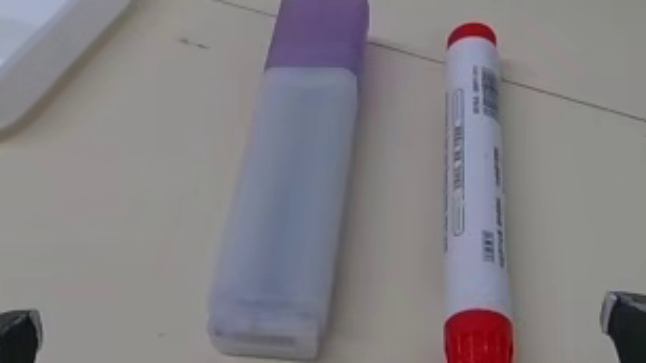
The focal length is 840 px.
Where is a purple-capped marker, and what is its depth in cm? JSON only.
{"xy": [281, 239], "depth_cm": 19.0}
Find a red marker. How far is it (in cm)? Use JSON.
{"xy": [478, 330], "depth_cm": 16.5}
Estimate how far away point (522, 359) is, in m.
0.175
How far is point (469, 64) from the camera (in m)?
0.226
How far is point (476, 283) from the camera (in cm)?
17.4
